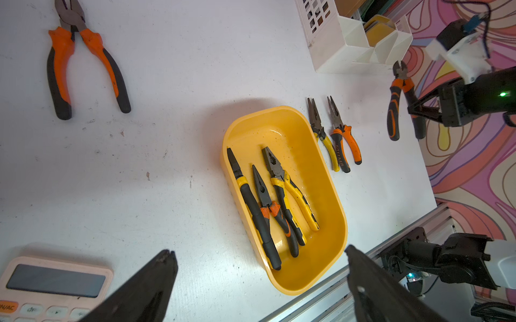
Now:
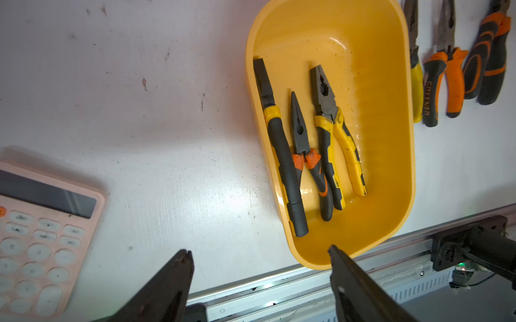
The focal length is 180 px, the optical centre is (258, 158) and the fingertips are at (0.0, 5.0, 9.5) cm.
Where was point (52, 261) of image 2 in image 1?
out of view
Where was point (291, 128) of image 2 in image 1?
[256, 189]
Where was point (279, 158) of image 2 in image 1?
[251, 210]
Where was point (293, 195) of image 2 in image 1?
[265, 237]
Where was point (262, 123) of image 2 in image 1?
[237, 188]
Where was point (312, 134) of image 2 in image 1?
[271, 191]
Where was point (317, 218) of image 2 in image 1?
[288, 257]
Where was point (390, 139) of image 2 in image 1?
[321, 185]
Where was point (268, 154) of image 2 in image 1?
[244, 209]
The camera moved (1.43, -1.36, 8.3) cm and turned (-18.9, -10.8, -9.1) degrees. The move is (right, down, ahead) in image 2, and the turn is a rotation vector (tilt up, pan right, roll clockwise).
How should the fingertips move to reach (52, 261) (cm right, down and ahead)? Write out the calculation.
Match in image 1: out of view, so can't triangulate
Estimated depth: about 17.0 cm
Right of the camera: about -19.5 cm
Down from the camera: about 9.1 cm
Offset = (right, down, depth) - fingertips = (-19.5, 9.1, 17.0) - (0.0, 5.0, 9.5) = (-19.5, 4.1, 7.5) cm
If I closed now, would that point be between the fingertips? no
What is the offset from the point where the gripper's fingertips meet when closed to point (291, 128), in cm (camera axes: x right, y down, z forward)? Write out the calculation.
Match in image 1: (256, 189)
Lens distortion: small
Corrected for the turn = (256, 189) rotated by (18.9, 10.8, 9.1) degrees = (290, 131)
Disparity in y = 131 - 128 = 3 px, too small to triangulate
Estimated depth: about 21.4 cm
Right of the camera: about 3.9 cm
Down from the camera: about -3.4 cm
Offset = (right, down, depth) - fingertips = (3.9, -3.4, 21.4) - (0.0, 5.0, 9.5) = (3.9, -8.4, 11.9) cm
If I closed now, would that point be between the fingertips? no
